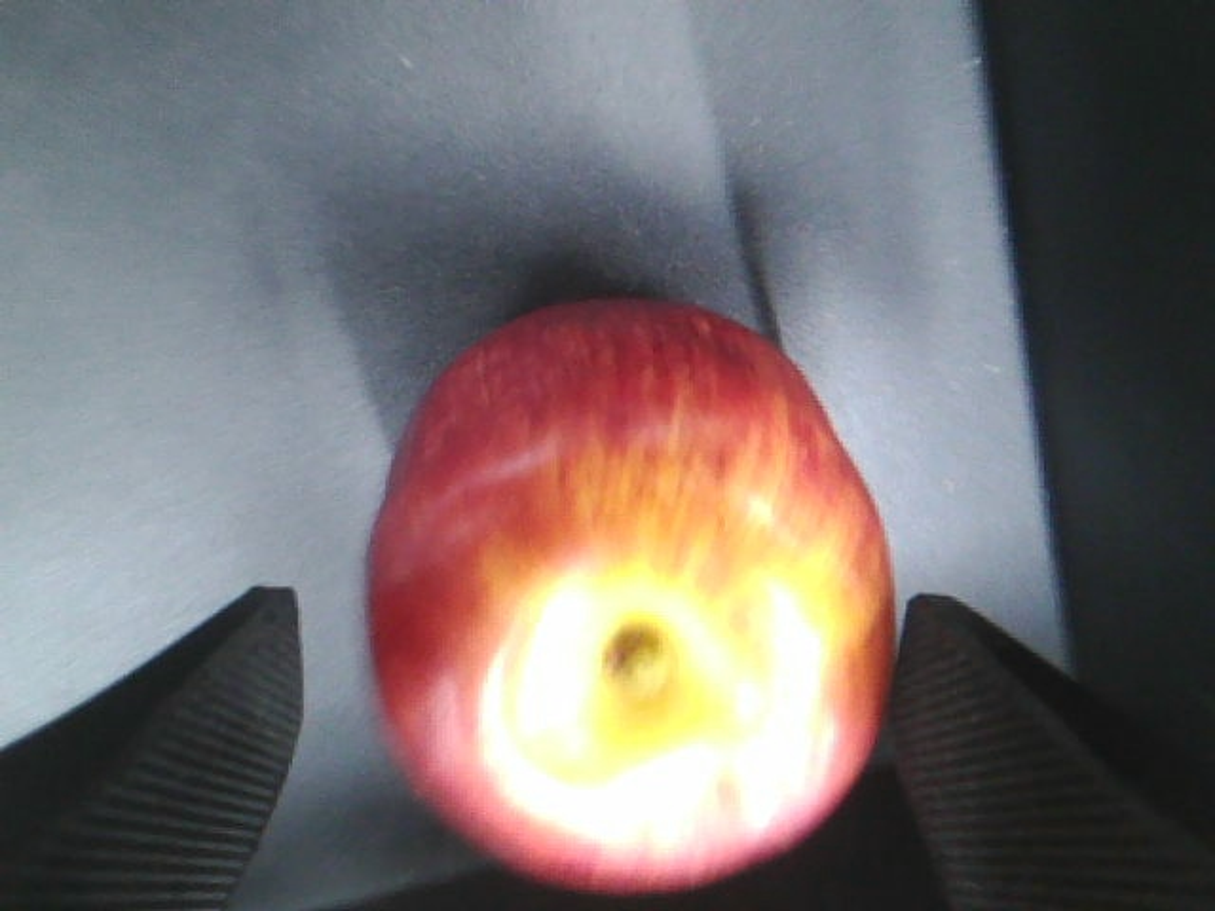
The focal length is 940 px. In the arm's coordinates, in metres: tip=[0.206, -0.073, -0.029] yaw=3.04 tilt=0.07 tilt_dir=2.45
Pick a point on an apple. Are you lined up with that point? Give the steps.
Apple: at (631, 593)
Where the gripper would land: (610, 656)
Gap right in the image ≈ 0.002 m
Gap up in the image ≈ 0.014 m
Image right, in the arm's axes = (cos(yaw), sin(yaw)) = (cos(3.04), sin(3.04)) = (-0.995, 0.101)
Image up, in the arm's axes = (-sin(yaw), cos(yaw)) = (-0.101, -0.995)
Move = gap right × image right + gap up × image up = 0.002 × (-0.995, 0.101) + 0.014 × (-0.101, -0.995) = (-0.003, -0.014) m
Target = tip + move = (0.206, -0.073) + (-0.003, -0.014) = (0.203, -0.087) m
Length of the move = √((-0.003)² + (-0.014)²) = 0.014 m
Lined up (within 0.02 m)? 0.014 < 0.02, so yes
